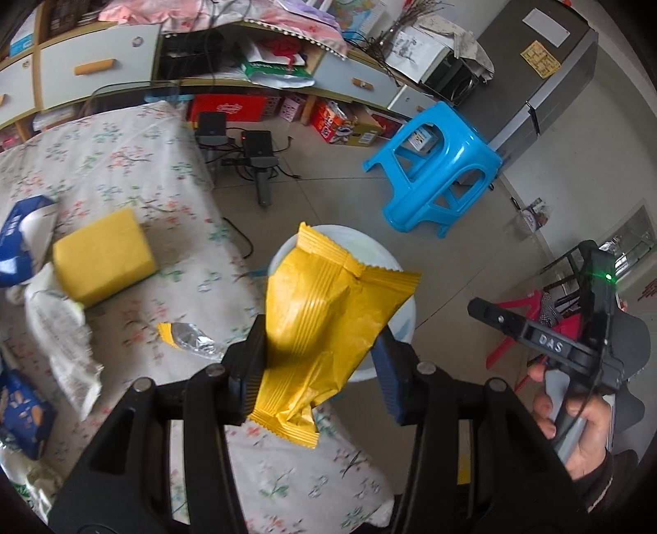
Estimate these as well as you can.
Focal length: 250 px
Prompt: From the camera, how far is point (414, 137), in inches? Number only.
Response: 59.0

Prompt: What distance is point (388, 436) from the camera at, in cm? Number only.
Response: 50.8

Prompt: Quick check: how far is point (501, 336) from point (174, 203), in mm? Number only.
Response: 1329

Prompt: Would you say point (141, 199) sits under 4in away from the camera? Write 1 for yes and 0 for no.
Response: 0

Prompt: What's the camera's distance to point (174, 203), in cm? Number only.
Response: 22.3

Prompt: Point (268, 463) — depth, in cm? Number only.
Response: 14.4

